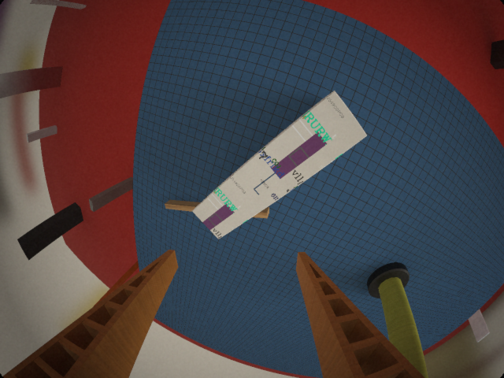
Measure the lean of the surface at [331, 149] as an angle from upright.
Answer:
Approx. 90°
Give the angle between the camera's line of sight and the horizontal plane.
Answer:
Approx. 62°
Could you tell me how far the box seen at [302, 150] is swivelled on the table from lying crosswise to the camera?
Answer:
Approx. 43°
